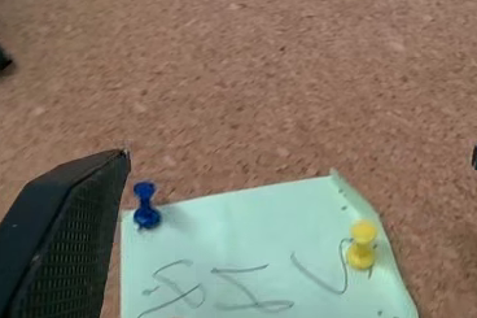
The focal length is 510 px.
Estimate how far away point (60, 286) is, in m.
0.07
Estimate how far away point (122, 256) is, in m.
0.14
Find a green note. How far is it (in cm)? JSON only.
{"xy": [258, 292], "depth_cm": 13.3}
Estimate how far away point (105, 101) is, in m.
0.18
